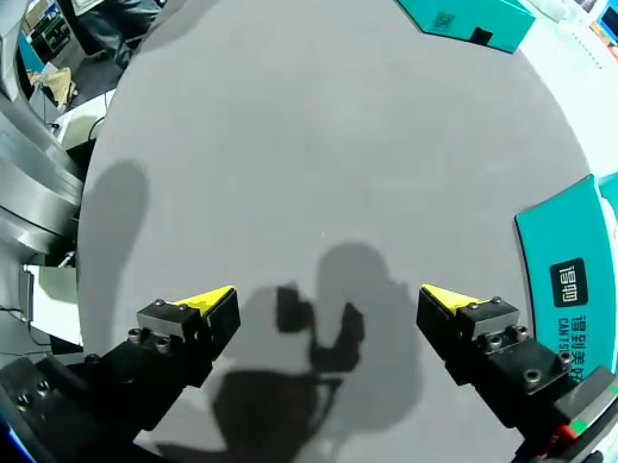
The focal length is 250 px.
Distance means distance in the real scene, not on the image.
Question: Give an estimate of the distance between the point at [251, 129] and the point at [331, 52].
Answer: 191 mm.

Question: If you stretched a string from the point at [499, 66] straight to the point at [183, 173], how long would it be?
Answer: 631 mm.

Question: Checking: how far is the point at [495, 158] from my camera right now?
Answer: 280 mm.

